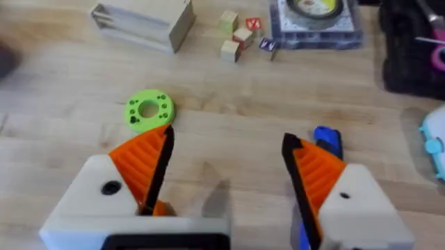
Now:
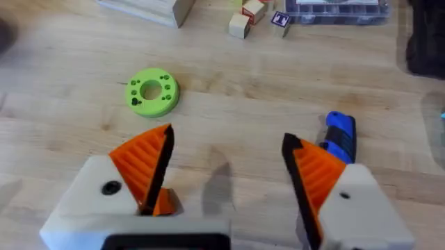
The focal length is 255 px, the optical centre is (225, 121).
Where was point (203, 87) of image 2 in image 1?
[198, 106]
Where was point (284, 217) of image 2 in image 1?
[277, 227]
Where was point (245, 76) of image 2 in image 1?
[237, 96]
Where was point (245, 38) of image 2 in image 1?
[236, 62]
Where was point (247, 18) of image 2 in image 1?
[237, 44]
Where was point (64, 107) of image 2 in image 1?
[64, 127]
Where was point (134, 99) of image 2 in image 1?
[132, 118]
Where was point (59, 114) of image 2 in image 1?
[59, 133]
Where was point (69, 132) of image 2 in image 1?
[68, 150]
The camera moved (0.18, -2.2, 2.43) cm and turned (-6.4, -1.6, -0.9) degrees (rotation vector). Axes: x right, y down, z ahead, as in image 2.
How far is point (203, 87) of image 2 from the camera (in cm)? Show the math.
In image 1: (198, 106)
Lens distortion: small
Corrected for the turn = (198, 106) rotated by (6.4, 1.6, 0.9) degrees = (205, 77)
Disparity in y = 77 − 87 = -10 px
Pixels from centre = 77 − 121 = -44 px
Depth = (focal length × move down − pixels from centre × move ahead) ÷ disparity = (255 × (-2.2) − (-44) × 2.43) ÷ (-10) = (-561 − (-106.92)) ÷ (-10) = -454.08 ÷ (-10) = 45.4 cm
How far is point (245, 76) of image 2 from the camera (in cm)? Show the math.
In image 1: (237, 96)
Lens distortion: small
Corrected for the turn = (237, 96) rotated by (6.4, 1.6, 0.9) degrees = (245, 67)
Disparity in y = 67 − 76 = -9 px, too small to triangulate
Estimated depth ≈ 45.6 cm
